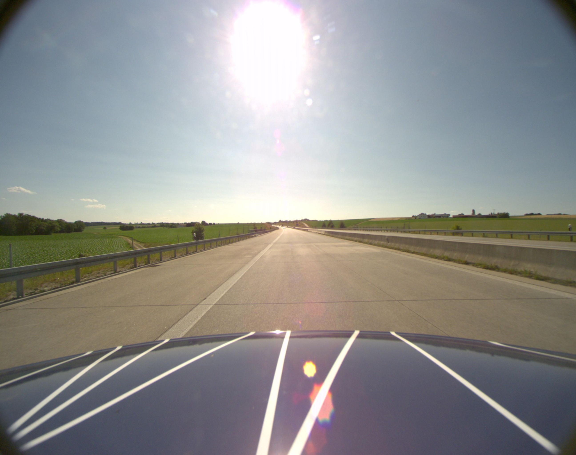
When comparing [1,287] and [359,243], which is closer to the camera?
[1,287]

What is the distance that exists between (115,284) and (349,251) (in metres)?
11.3

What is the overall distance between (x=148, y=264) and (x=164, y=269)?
1.21 metres

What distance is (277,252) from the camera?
13.2 m

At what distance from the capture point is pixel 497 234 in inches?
876

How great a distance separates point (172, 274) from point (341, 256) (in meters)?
7.87

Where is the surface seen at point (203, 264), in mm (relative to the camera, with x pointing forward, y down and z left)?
(9723, 1671, 4102)

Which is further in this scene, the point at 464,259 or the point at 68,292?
the point at 464,259

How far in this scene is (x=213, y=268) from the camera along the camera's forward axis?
861cm

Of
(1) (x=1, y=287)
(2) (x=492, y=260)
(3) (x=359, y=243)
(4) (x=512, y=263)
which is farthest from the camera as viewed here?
(3) (x=359, y=243)

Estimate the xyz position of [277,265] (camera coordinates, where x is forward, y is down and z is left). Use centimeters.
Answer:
(895, 156, 50)

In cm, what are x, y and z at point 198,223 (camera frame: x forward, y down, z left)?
(2856, -95, 1282)

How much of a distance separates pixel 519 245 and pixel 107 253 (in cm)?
7159

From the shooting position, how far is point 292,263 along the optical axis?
9.33 meters

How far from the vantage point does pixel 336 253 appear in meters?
12.0

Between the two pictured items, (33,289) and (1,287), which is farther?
(33,289)

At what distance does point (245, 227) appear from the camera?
4026cm

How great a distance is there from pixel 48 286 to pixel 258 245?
45.5 ft

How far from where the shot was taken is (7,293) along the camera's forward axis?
5.22m

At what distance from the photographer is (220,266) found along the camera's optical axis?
896 centimetres

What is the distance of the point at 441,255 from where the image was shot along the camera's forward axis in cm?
888

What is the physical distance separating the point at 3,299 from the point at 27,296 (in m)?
0.40

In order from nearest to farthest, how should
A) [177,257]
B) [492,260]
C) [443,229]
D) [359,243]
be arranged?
[492,260], [177,257], [359,243], [443,229]
